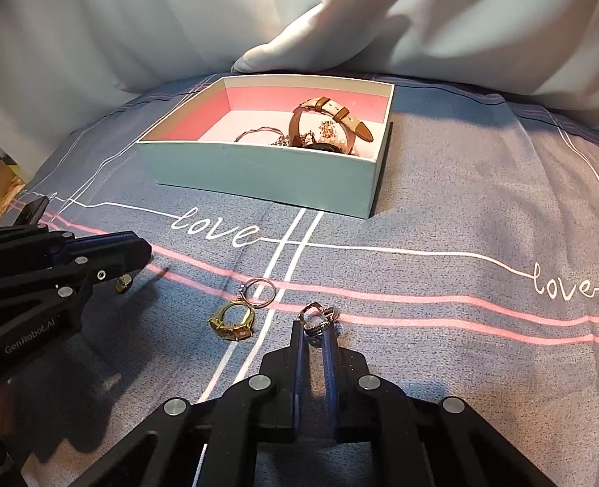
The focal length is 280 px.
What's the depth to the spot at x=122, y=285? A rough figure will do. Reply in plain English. The range from the camera to the spot at x=122, y=285 is 16 centimetres.
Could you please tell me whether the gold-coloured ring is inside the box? No, the gold-coloured ring is lying on the fabric outside the box.
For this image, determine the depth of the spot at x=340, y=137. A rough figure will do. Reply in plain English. The distance between the lens and the spot at x=340, y=137 is 25 centimetres.
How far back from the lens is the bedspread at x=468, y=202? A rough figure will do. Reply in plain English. In this image, the depth of the bedspread at x=468, y=202 is roughly 17 centimetres.
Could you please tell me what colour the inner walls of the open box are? Mostly pink
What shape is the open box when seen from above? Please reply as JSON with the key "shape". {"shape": "rectangular"}
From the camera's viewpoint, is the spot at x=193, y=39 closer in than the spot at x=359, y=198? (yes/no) No
